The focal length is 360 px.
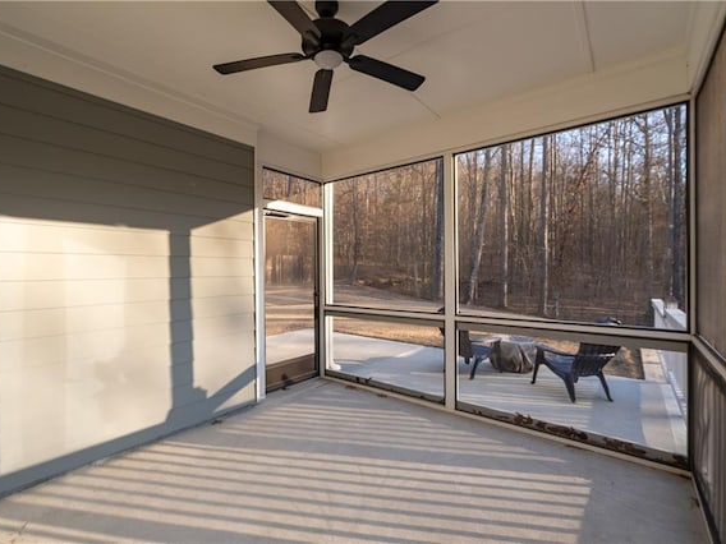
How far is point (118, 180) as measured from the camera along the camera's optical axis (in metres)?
2.65

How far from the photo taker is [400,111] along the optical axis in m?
3.34

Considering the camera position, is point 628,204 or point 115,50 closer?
point 115,50

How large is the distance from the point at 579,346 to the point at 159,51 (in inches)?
149

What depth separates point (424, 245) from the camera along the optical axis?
3.80 metres

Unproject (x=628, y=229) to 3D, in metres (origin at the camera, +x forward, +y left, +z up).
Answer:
(2.79, -1.97, 0.32)

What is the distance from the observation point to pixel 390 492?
7.39 feet

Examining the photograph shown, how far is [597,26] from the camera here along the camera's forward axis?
2.22 metres

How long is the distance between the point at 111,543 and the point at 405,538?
151 centimetres

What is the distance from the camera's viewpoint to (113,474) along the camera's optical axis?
240cm

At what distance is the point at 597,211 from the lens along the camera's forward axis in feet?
9.48

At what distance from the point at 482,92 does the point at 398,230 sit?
1.55m

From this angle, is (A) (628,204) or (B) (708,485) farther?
(A) (628,204)

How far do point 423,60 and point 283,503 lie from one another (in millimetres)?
2987

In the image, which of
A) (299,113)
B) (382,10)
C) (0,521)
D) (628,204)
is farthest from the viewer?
(299,113)

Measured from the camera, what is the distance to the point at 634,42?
2.38m

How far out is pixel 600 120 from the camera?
9.25 ft

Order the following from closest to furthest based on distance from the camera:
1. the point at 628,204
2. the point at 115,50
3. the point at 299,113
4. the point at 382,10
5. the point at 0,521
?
the point at 382,10 < the point at 0,521 < the point at 115,50 < the point at 628,204 < the point at 299,113

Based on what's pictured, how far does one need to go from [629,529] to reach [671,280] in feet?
5.36

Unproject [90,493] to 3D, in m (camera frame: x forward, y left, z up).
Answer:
(2.19, 1.70, -1.38)

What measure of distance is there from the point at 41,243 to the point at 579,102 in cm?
396

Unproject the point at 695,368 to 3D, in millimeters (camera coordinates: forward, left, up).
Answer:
(2418, -2130, -619)
